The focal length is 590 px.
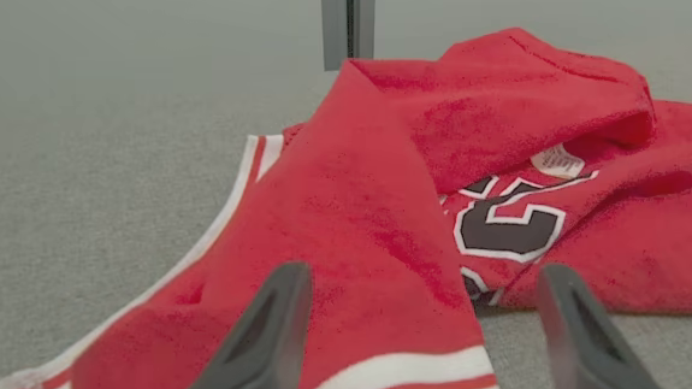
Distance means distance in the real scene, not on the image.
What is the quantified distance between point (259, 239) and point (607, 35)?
2.556 ft

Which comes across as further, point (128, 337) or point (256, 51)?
point (256, 51)

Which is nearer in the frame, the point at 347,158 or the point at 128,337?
the point at 128,337

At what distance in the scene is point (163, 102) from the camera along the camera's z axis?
389 mm

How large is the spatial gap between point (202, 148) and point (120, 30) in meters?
0.41

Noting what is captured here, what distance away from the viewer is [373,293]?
159mm

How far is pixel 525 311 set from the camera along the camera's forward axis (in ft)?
0.69

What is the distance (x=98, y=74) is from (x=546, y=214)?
23.52 inches

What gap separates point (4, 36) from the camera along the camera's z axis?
0.65m

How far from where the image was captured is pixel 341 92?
241 mm

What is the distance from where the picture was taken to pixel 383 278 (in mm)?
166

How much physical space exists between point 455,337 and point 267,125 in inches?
8.38

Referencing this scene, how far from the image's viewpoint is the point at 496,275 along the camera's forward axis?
197 mm

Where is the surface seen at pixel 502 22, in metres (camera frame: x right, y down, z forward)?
(0.204, -0.224, 0.765)

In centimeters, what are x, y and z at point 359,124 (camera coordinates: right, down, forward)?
(0.5, -2.5, 21.7)

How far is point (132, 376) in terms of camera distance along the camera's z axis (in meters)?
0.13

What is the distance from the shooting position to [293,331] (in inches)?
3.61

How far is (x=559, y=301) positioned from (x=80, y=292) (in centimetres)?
18.9

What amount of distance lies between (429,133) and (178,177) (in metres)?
0.12

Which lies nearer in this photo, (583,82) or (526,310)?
(526,310)

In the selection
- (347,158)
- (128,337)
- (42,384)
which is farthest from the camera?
(347,158)

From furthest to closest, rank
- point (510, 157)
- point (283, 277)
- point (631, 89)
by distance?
1. point (631, 89)
2. point (510, 157)
3. point (283, 277)

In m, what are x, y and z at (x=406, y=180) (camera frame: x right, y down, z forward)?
(0.020, -0.005, 0.198)
